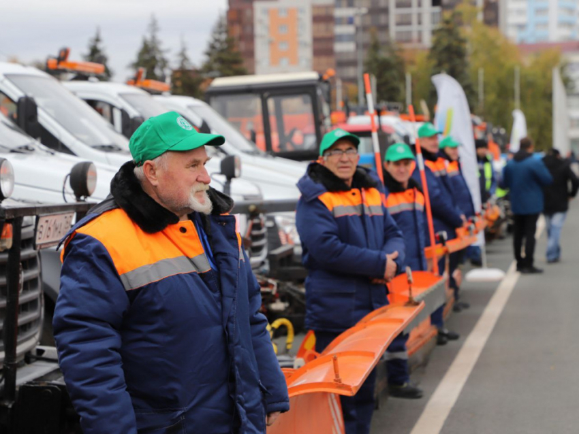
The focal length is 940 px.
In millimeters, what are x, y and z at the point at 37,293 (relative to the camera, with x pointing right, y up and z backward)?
(-1428, -435, -5355)

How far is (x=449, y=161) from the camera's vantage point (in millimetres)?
11195

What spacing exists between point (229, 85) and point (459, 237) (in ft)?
24.4

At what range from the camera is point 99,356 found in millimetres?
2965

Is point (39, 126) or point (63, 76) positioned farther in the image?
point (63, 76)

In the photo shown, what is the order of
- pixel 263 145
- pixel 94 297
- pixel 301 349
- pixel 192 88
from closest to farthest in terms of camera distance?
pixel 94 297 → pixel 301 349 → pixel 263 145 → pixel 192 88

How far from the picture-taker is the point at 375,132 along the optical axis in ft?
25.7

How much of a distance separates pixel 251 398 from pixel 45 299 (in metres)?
3.50

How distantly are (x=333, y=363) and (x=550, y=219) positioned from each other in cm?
1231

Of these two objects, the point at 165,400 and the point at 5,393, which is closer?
the point at 165,400

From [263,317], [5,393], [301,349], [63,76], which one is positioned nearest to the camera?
[263,317]

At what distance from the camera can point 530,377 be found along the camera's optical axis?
25.3 ft

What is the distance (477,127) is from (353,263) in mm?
23956

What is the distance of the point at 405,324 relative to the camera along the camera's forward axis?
533 cm

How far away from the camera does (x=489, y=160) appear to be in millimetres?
17984

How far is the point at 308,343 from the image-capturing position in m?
6.63

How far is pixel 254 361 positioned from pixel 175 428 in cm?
41

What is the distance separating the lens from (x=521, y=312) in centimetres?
1093

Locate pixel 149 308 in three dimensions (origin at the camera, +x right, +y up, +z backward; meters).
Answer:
(-0.46, -0.30, -3.12)

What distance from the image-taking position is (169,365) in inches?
123

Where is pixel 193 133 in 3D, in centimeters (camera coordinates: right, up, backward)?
(-33, 29, -322)

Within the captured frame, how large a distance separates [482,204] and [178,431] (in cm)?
1145
